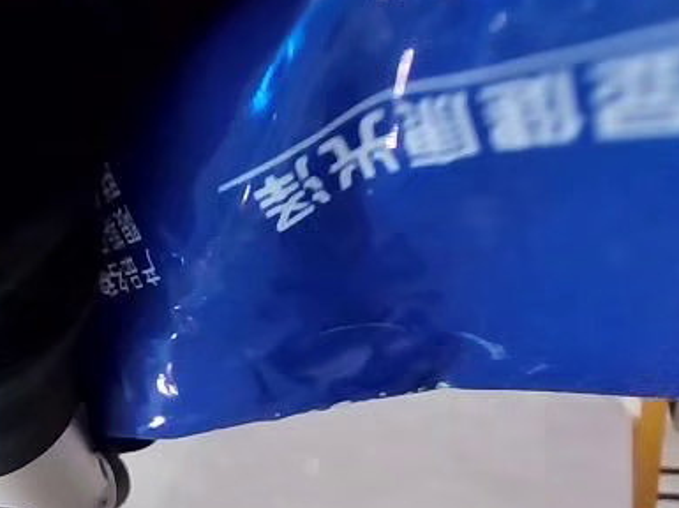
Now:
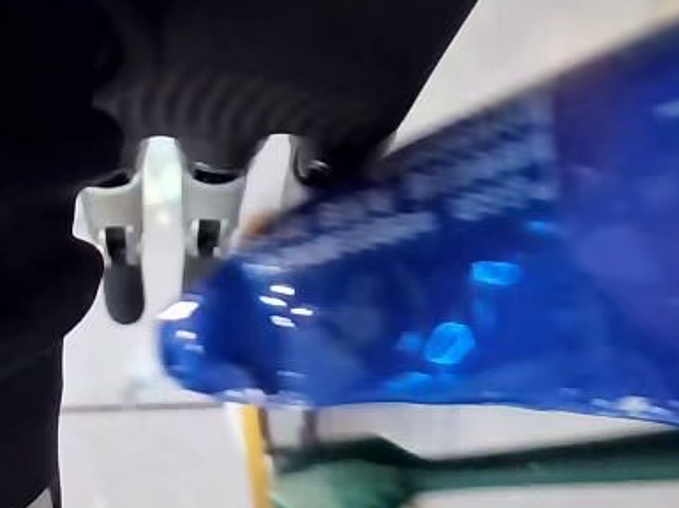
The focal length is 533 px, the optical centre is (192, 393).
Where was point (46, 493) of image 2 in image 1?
on the gripper
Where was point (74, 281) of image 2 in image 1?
on the gripper
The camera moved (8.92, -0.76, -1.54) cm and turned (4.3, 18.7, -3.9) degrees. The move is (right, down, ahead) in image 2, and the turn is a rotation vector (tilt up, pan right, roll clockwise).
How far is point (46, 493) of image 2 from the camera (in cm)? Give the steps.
In image 1: it moves with the camera, so can't triangulate
Depth ≈ 7.6 cm
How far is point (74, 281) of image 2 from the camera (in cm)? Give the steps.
In image 1: it moves with the camera, so can't triangulate
Depth ≈ 6.3 cm
